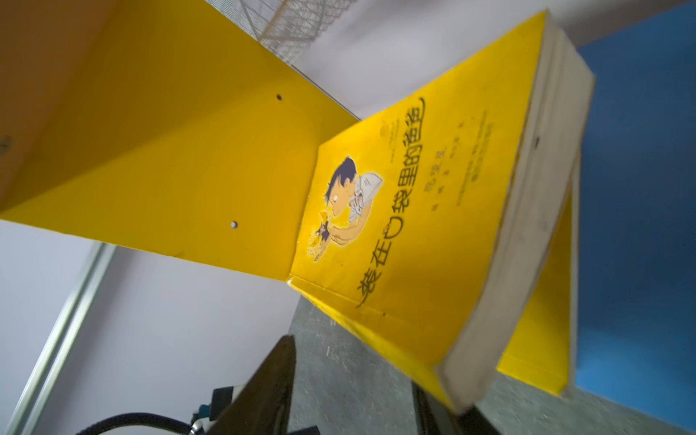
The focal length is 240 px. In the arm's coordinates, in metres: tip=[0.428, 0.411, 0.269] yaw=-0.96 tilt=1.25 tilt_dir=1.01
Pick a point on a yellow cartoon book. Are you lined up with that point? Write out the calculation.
Yellow cartoon book: pixel (414, 210)
Going straight down, the gripper lands at: (481, 361)
Offset right in the picture: about 0.037 m (as if seen from straight overhead; perspective puts the point's pixel left of the landing spot)
Offset up in the picture: about 0.042 m
Picture right, in the arm's axes = (cos(yaw), sin(yaw)) = (cos(-0.96), sin(-0.96)) = (0.574, -0.819)
Picture up, in the arm's axes = (-sin(yaw), cos(yaw)) = (0.819, 0.574)
Move = offset right * picture right + offset up * picture up = 0.037 * (0.574, -0.819) + 0.042 * (0.819, 0.574) = (0.056, -0.006) m
Goal = tip + move = (0.428, 0.411) + (0.056, -0.006) = (0.484, 0.405) m
Distance to move = sqrt(0.056^2 + (-0.006)^2) = 0.056 m
Lined up (within 0.02 m)? 0.056 >= 0.02, so no
